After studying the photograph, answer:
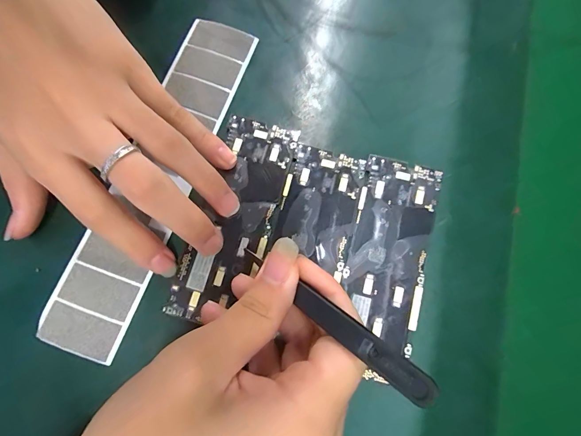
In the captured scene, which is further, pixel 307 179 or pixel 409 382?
pixel 307 179

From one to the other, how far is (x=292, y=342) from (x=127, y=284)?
99 millimetres

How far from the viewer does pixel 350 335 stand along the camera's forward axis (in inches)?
4.80

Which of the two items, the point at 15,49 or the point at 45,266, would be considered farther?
the point at 45,266

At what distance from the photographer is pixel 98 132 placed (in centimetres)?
14.9

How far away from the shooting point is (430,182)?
190 millimetres

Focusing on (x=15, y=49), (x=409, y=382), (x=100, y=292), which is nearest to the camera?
(x=409, y=382)

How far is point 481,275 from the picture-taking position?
0.18 meters

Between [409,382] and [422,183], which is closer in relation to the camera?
[409,382]

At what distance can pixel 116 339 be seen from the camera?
175 millimetres

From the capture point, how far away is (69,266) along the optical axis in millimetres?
182

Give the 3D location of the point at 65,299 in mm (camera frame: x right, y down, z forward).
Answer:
(-124, 45, 177)

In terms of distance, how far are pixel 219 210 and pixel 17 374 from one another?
14.3 cm

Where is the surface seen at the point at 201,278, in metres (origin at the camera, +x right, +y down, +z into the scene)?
(-0.051, 0.034, 0.181)

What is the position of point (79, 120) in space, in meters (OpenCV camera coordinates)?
(-0.097, -0.045, 0.147)

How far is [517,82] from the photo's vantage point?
0.21 m

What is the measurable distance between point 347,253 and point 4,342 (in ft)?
0.66

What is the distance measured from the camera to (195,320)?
177mm

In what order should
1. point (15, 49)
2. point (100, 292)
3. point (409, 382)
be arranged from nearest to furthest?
point (409, 382) → point (15, 49) → point (100, 292)

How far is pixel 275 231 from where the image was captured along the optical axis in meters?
0.19

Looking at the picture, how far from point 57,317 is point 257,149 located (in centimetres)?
14.7

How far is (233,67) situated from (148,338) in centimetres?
17.5

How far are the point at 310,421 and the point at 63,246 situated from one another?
172mm
